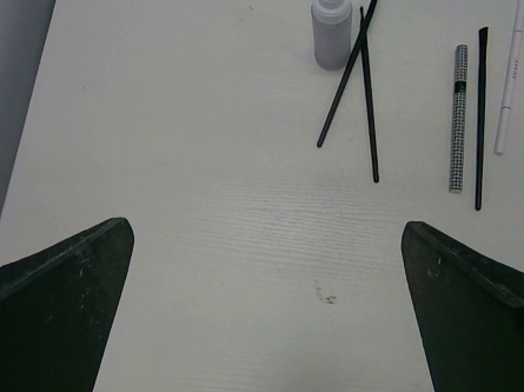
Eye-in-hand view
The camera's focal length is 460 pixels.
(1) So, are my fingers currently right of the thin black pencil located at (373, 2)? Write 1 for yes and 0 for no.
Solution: 0
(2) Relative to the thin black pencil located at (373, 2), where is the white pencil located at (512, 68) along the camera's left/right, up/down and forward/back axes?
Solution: 0.113 m to the right, 0.063 m down and 0.020 m back
